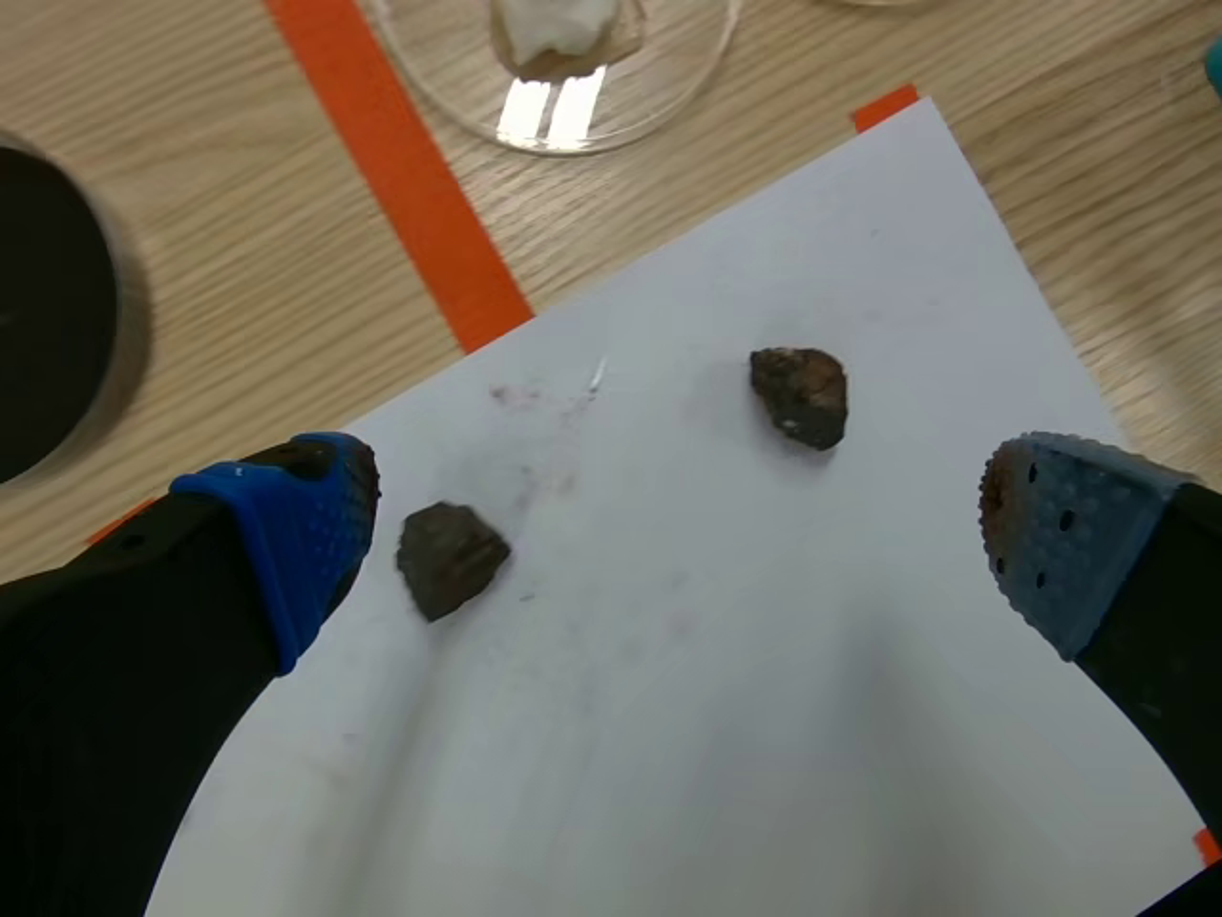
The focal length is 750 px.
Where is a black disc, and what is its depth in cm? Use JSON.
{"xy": [48, 325], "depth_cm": 17.8}
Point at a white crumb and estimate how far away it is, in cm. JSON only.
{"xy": [556, 29], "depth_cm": 18.0}
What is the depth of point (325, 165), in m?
0.19
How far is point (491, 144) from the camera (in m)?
0.19
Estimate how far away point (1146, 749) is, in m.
0.19
